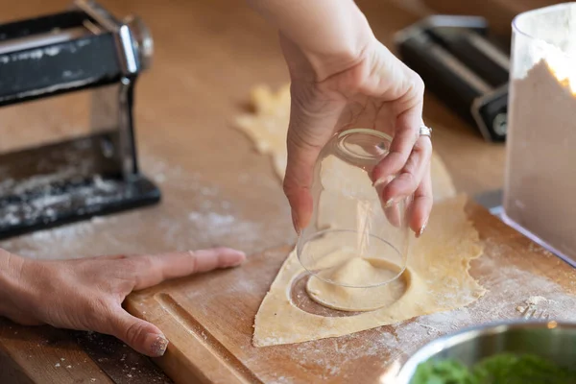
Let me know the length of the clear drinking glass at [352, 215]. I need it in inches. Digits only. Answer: 4.2
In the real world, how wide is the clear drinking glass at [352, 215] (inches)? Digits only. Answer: 2.5
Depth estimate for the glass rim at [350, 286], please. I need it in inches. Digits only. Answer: 33.6
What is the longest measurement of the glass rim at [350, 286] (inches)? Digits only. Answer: 2.9
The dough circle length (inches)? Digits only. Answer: 2.7
